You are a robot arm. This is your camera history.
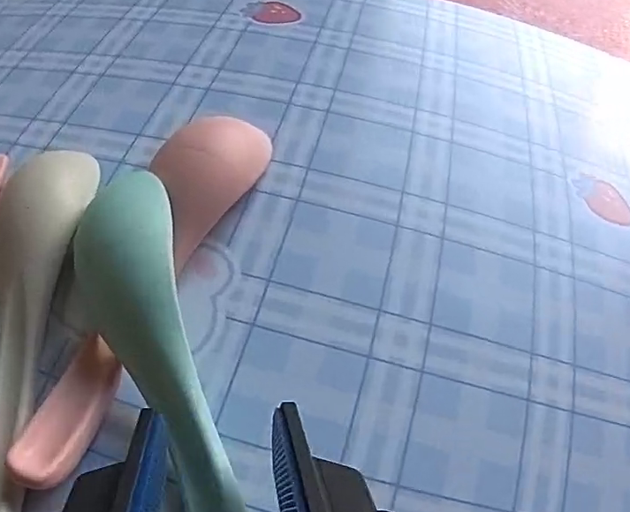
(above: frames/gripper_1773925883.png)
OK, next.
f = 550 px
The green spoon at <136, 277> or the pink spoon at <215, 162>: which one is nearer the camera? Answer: the green spoon
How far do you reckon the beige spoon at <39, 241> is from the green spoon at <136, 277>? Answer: 4.1 cm
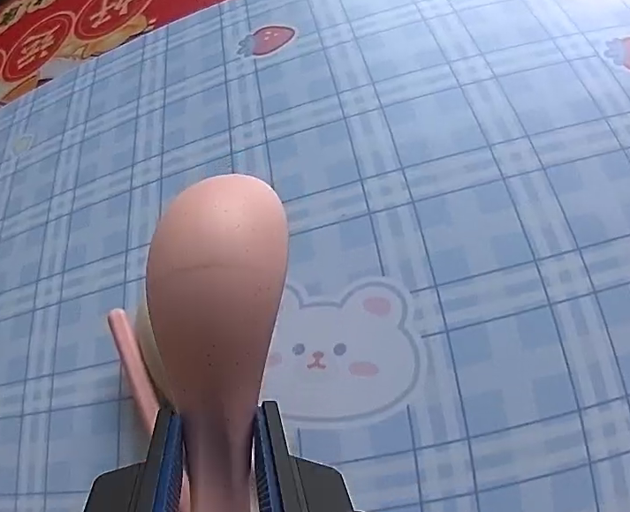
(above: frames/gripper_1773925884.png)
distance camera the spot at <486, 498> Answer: 13.9 cm
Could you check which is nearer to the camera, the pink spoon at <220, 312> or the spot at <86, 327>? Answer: the pink spoon at <220, 312>
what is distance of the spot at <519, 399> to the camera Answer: 15.0 cm
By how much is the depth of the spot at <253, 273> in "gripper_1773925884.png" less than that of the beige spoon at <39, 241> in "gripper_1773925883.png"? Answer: 2.6 cm
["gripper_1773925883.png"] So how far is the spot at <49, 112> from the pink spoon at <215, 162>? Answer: 9.1 cm
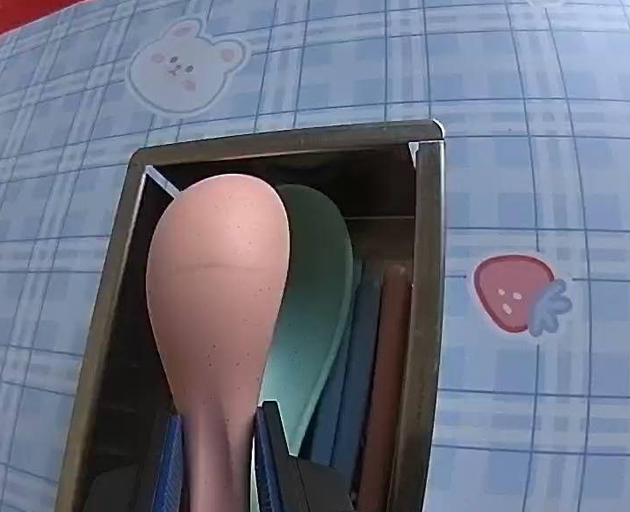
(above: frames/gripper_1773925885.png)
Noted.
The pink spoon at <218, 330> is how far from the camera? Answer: 11.8 cm
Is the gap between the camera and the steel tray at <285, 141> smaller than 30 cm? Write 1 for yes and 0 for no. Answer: 1
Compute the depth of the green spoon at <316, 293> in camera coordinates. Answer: 15.4 cm
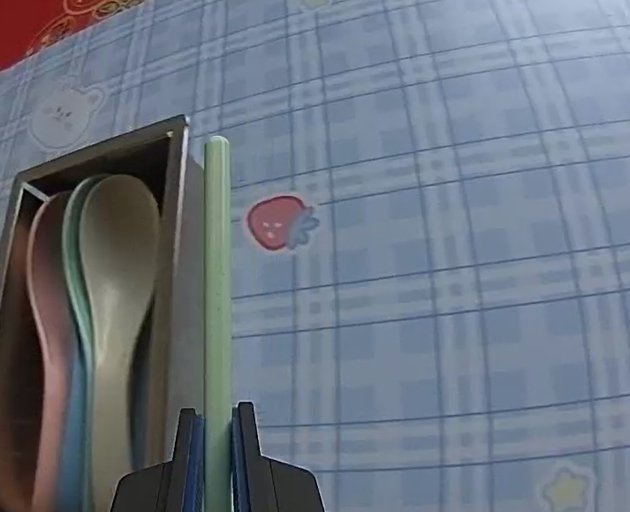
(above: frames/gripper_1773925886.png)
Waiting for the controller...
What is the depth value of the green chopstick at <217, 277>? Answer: 13.9 cm
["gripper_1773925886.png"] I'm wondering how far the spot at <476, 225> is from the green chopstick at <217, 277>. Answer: 9.9 cm
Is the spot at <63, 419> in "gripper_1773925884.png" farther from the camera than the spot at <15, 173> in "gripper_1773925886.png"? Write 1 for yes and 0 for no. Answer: 0
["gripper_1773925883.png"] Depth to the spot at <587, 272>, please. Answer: 18.2 cm
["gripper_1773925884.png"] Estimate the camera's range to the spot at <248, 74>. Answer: 25.8 cm
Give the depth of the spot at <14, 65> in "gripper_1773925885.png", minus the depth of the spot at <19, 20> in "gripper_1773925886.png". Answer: -9.2 cm
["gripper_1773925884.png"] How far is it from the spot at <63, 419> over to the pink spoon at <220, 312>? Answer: 11.6 cm
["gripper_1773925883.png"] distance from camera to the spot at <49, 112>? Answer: 20.7 cm
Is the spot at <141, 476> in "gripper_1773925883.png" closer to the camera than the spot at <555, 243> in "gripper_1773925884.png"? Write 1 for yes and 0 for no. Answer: 1
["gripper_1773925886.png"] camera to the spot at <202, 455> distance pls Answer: 11.2 cm
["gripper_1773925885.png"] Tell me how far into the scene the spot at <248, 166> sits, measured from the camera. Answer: 15.6 cm
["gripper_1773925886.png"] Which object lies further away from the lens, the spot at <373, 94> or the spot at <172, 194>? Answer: the spot at <373, 94>
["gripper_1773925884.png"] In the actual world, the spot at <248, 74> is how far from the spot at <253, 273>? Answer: 16.4 cm
